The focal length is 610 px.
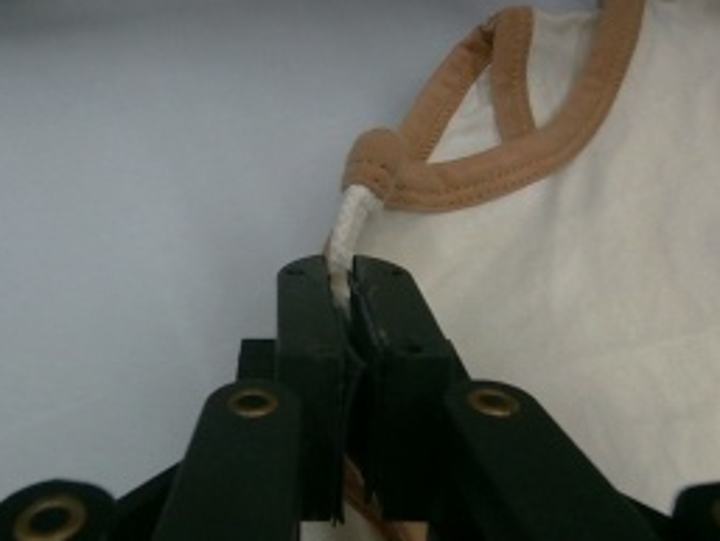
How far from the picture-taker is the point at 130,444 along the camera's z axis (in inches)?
5.25

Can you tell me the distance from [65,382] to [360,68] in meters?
0.130

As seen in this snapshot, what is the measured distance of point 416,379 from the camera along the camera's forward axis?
0.079 meters

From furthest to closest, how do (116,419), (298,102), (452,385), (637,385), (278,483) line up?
1. (298,102)
2. (637,385)
3. (116,419)
4. (452,385)
5. (278,483)

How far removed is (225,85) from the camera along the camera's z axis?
0.607 feet

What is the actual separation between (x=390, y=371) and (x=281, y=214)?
96mm

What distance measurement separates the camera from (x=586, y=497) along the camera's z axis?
0.196ft

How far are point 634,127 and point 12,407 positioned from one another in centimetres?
19.7

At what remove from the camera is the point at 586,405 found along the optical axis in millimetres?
156

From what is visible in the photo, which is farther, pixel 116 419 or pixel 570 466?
pixel 116 419

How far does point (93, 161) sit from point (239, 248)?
0.165 ft

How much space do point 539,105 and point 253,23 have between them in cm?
9.6

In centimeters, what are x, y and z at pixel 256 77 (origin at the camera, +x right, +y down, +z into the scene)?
(-3.3, -6.1, 18.9)

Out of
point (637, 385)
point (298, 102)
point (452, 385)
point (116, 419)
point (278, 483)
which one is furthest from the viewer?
point (298, 102)

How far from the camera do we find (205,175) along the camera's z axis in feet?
0.555

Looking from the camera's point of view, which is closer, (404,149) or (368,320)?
(368,320)

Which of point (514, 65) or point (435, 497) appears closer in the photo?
point (435, 497)

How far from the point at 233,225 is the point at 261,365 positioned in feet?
0.270

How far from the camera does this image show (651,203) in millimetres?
193

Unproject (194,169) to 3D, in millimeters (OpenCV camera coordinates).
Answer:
(-47, -29, 169)

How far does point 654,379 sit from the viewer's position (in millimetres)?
165

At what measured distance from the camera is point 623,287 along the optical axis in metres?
0.179

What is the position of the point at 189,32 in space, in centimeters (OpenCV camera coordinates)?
(-5.6, -7.8, 19.3)
